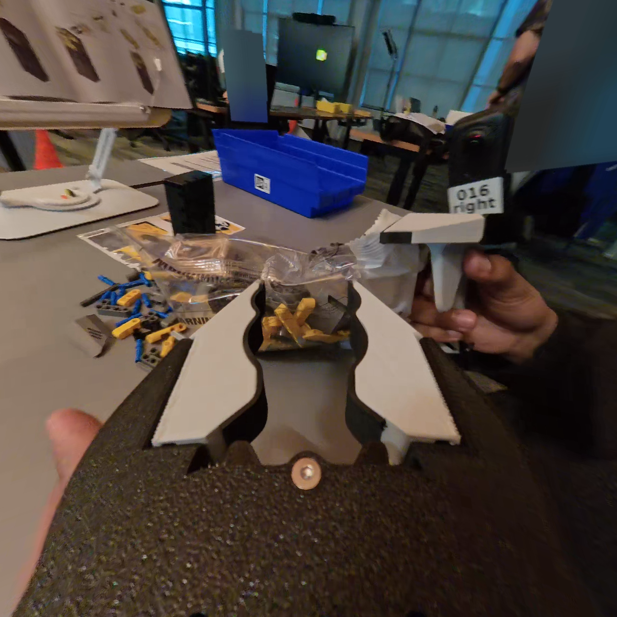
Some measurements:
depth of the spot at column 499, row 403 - 0.247 m
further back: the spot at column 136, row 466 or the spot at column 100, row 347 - The spot at column 100, row 347
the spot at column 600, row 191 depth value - 1.639 m
